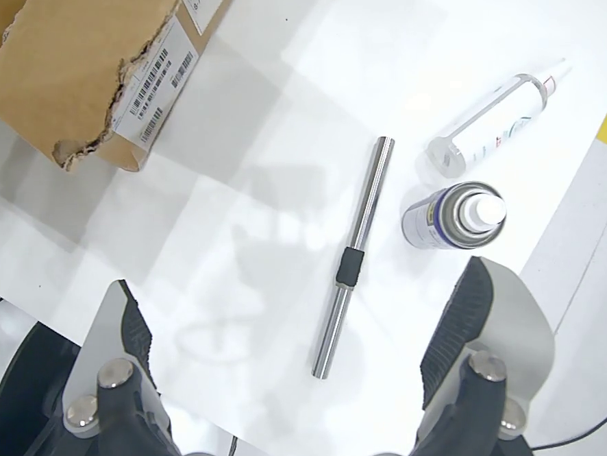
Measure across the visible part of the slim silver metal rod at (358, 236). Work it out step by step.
Actual span ~ 23.1 cm
Endpoints: (318, 378), (387, 137)
Span in pixels = sqrt((387 - 318)**2 + (378 - 137)**2) = 251 px
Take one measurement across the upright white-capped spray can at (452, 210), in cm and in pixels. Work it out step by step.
Actual span ~ 4.2 cm
Endpoints: (450, 186), (457, 248)
Span in pixels = sqrt((457 - 450)**2 + (248 - 186)**2) = 62 px
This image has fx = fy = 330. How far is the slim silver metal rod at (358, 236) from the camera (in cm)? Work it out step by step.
Distance from the camera = focal length * actual span / span in pixels = 330 * 23.1 / 251 = 30.4 cm
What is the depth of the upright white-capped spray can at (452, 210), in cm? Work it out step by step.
Distance from the camera = focal length * actual span / span in pixels = 330 * 4.2 / 62 = 22.4 cm
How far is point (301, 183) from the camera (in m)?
0.31
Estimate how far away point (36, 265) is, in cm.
32.4
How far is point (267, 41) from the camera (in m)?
0.31
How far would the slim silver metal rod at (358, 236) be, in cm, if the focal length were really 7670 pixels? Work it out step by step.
Distance from the camera = focal length * actual span / span in pixels = 7670 * 23.1 / 251 = 705.9 cm
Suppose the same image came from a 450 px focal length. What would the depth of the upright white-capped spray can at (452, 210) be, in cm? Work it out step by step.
Distance from the camera = focal length * actual span / span in pixels = 450 * 4.2 / 62 = 30.5 cm
